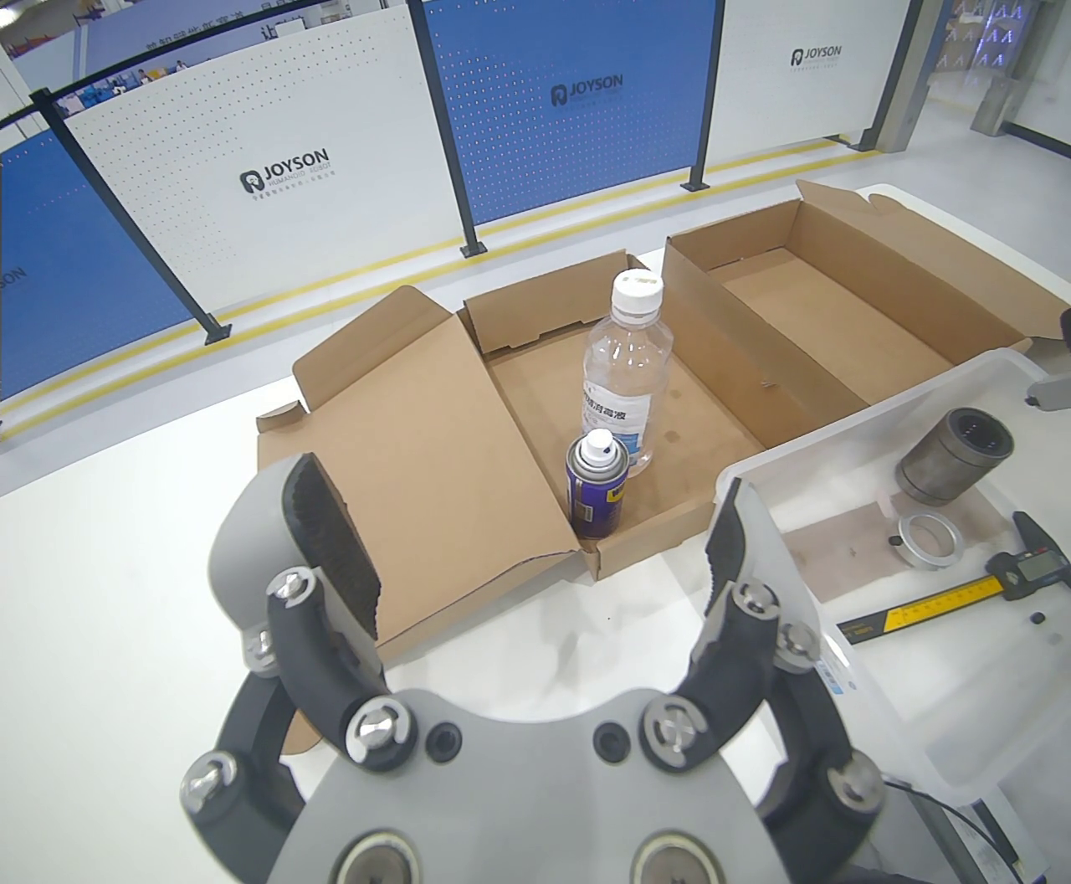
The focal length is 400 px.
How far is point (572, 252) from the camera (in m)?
2.115
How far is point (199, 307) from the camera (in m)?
2.014
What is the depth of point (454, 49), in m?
1.621
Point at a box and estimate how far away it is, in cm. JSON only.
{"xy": [879, 293], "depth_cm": 45.4}
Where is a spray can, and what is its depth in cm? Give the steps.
Pixel: (596, 461)
Edge pixels: (568, 483), (624, 483)
Size in the image = 624 - 568 = 56 px
Actual size: about 3.8 cm
Distance = focal length * actual size / size in the image = 400 * 3.8 / 56 = 27.1 cm
